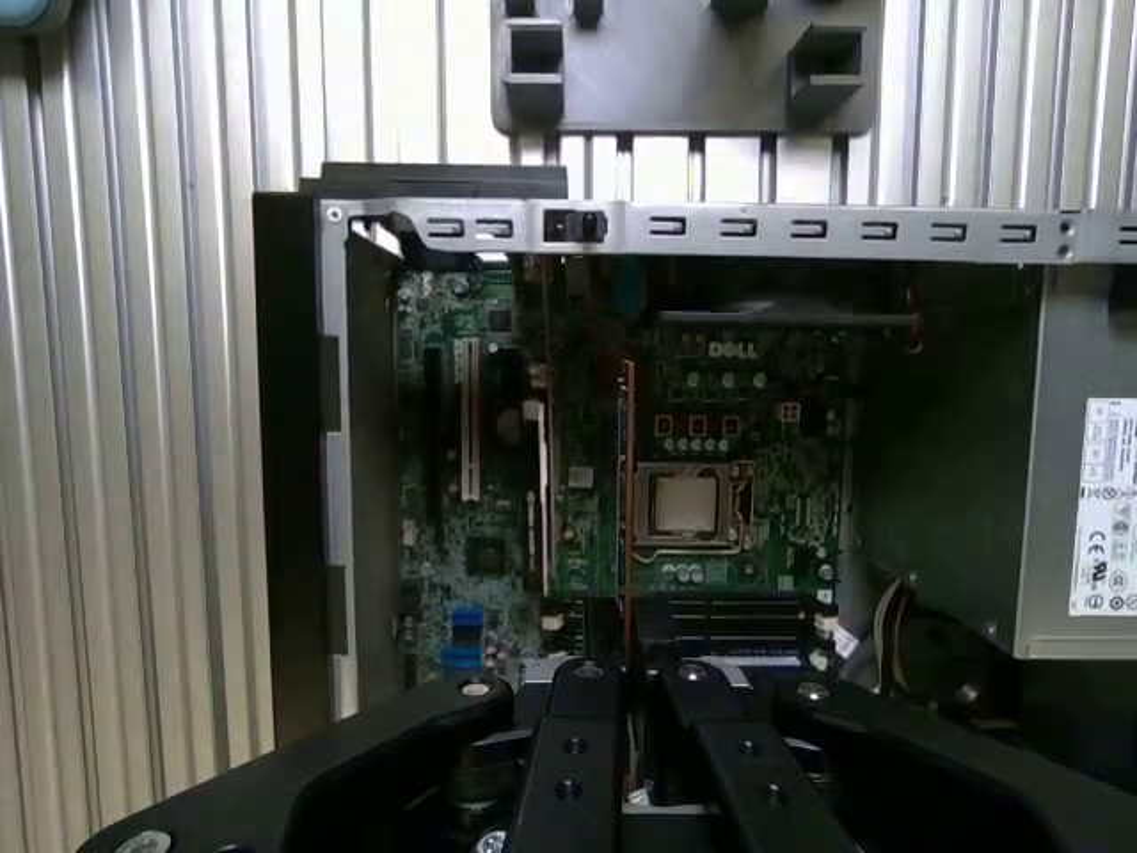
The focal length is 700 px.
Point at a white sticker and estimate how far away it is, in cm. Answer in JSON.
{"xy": [1104, 581], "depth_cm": 24.8}
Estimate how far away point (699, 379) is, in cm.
37.6
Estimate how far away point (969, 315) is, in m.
0.281
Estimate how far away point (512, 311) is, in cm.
37.7
